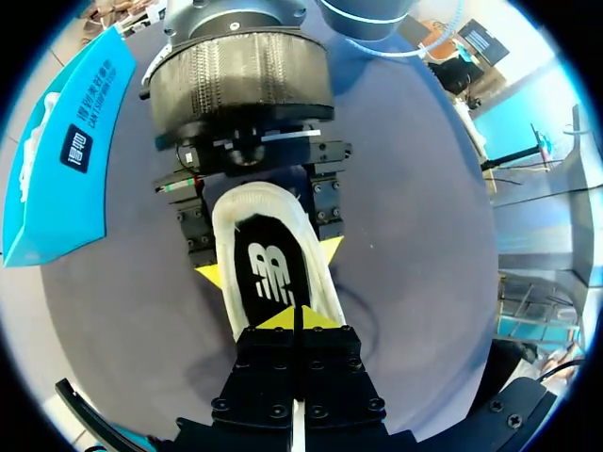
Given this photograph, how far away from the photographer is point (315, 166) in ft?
0.393

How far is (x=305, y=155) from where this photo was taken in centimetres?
11.3

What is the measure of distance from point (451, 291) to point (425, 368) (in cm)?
13.2

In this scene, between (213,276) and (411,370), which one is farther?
(411,370)

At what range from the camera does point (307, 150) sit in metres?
0.112

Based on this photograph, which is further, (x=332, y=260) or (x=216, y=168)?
(x=332, y=260)

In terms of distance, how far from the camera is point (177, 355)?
6.78 inches

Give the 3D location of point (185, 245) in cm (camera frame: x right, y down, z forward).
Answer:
(-12.1, 1.6, 18.7)

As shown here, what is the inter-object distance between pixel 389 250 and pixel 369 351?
12.9cm

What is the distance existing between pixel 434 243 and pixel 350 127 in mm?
190

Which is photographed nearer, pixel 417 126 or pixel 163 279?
pixel 163 279

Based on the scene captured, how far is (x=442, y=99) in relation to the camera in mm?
263

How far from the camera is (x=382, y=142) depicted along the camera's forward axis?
0.746ft

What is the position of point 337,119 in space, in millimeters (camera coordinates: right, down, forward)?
(48, -141, 222)

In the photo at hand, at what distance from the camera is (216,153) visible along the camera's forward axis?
115 mm

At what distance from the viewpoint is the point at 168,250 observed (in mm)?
183

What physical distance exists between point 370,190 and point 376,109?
0.130 metres

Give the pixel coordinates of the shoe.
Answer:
[226,227]

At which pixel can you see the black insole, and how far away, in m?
(268, 292), 0.160 m
